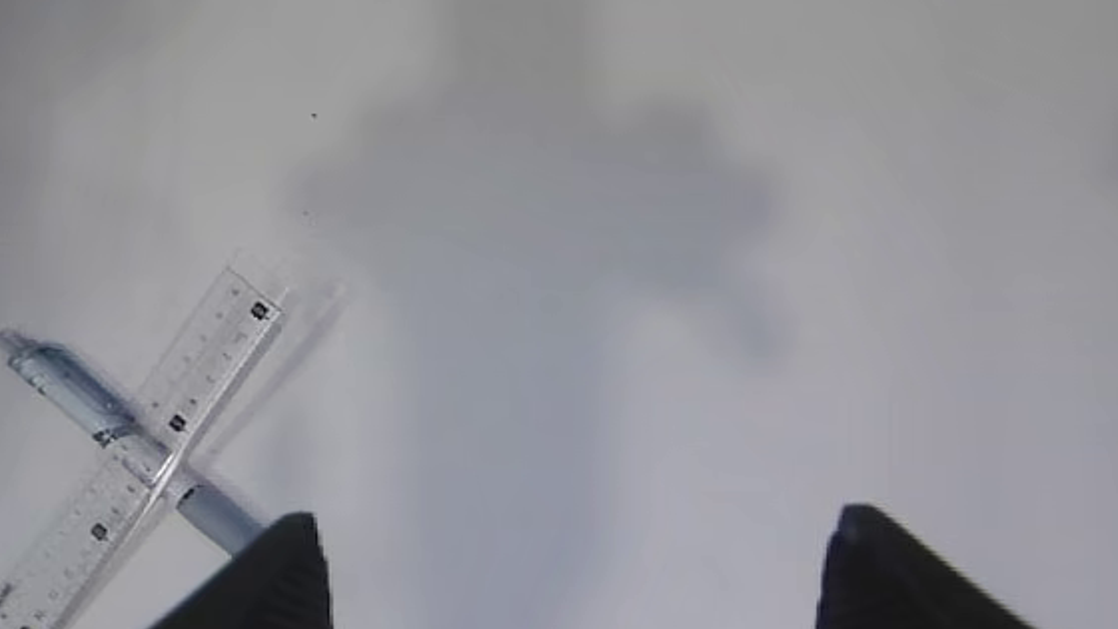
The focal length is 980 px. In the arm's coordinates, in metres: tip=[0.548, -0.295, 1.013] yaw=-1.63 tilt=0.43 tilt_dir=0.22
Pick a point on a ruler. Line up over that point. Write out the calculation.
Ruler: pixel (34, 604)
Going straight down, the gripper lands at: (635, 397)
Gap right in the image ≈ -0.216 m
Gap up in the image ≈ -0.074 m
Image right, in the arm's axes = (cos(yaw), sin(yaw)) = (cos(-1.63), sin(-1.63)) = (-0.059, -0.998)
Image up, in the arm's axes = (-sin(yaw), cos(yaw)) = (0.998, -0.059)
Move = gap right * image right + gap up * image up = -0.216 * (-0.059, -0.998) + (-0.074) * (0.998, -0.059) = (-0.061, 0.220) m
New position = tip + move = (0.548, -0.295) + (-0.061, 0.220) = (0.487, -0.075) m
Distance to move = sqrt((-0.061)^2 + 0.220^2) = 0.228 m
Already lined up (within 0.02 m)? 0.228 >= 0.02, so no
